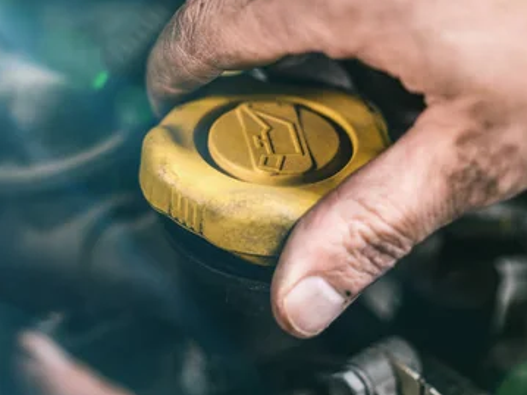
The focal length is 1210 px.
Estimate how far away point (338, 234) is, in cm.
27.2
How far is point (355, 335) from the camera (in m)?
0.319
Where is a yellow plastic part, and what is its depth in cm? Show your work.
Location: (254, 162)
Endpoints: (146, 197), (380, 121)
Span in the image = √((380 - 146)² + (197 - 121)²) = 246 px
Actual span ≈ 5.9 cm
Depth = focal length · actual span / span in the image = 1210 · 5.9 / 246 = 29.0 cm
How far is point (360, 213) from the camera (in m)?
0.275
